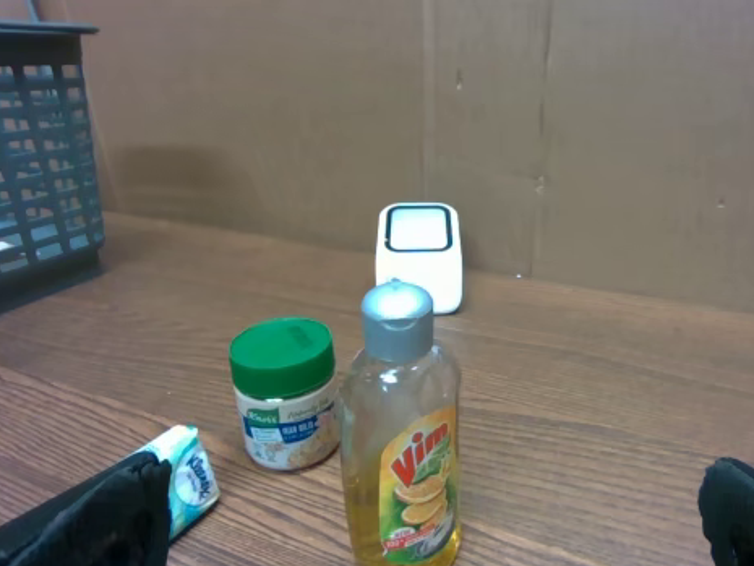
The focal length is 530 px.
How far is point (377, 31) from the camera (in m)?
0.618
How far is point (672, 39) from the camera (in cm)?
50.1
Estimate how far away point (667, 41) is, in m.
0.504
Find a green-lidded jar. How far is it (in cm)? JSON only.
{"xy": [282, 394], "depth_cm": 32.3}
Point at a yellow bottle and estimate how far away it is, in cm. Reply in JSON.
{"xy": [402, 438], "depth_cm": 23.1}
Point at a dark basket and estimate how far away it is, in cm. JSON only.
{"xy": [10, 154], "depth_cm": 51.9}
